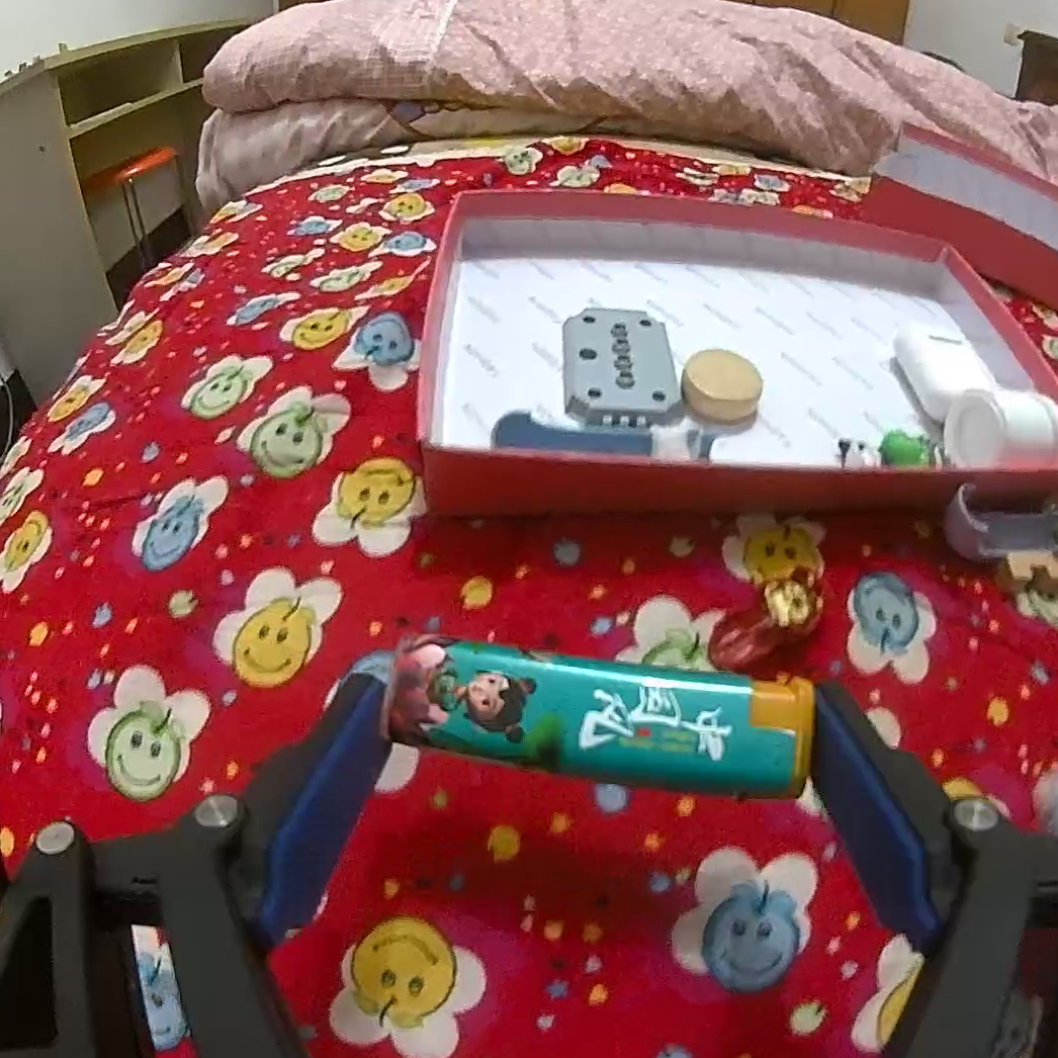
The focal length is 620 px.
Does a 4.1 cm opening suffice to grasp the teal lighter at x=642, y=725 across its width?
yes
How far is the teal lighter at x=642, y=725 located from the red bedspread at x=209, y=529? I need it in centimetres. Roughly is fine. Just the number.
16
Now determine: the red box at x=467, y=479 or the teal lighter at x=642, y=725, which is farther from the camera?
red box
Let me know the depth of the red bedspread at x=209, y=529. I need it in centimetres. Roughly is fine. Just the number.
18
